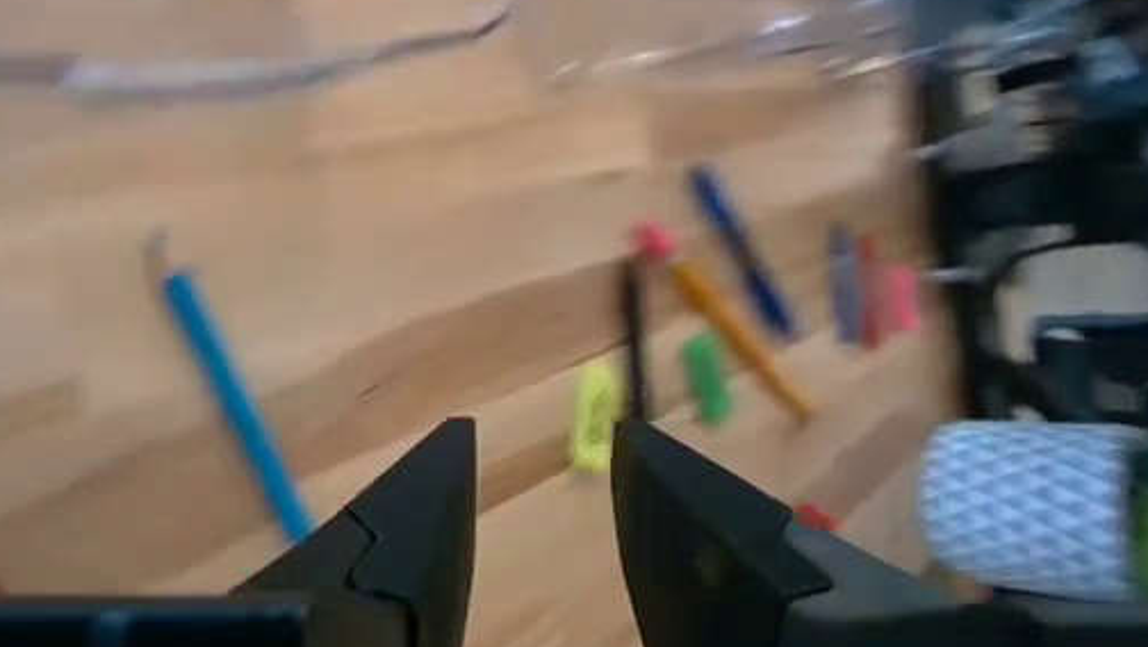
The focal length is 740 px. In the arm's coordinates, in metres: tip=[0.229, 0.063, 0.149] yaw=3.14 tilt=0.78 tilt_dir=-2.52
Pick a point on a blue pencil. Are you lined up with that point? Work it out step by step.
Blue pencil: at (231, 404)
Where the gripper would land if lowered straight down: (192, 419)
Gap right in the image ≈ 0.011 m
Gap up in the image ≈ 0.005 m
Image right, in the arm's axes = (cos(yaw), sin(yaw)) = (cos(3.14), sin(3.14)) = (-1.000, 0.002)
Image up, in the arm's axes = (-sin(yaw), cos(yaw)) = (-0.002, -1.000)
Move = gap right * image right + gap up * image up = 0.011 * (-1.000, 0.002) + 0.005 * (-0.002, -1.000) = (-0.011, -0.005) m
New position = tip + move = (0.229, 0.063) + (-0.011, -0.005) = (0.218, 0.058) m
Distance to move = sqrt((-0.011)^2 + (-0.005)^2) = 0.012 m
Lined up (within 0.02 m)? 0.012 < 0.02, so yes
